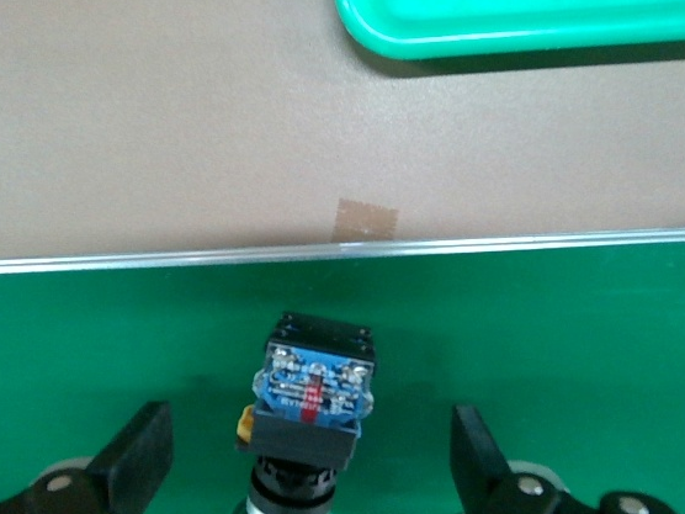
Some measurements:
**For the next grasp on the green tray seen at <413, 1>, shift left or shift right?**
Right

**Along the viewing direction, how far away is the green tray seen at <413, 1>? (in cm)**
22 cm

**Vertical misalignment, gripper frame, to the green tray seen at <413, 1>: how much and which way? (in cm)**
Up 16 cm

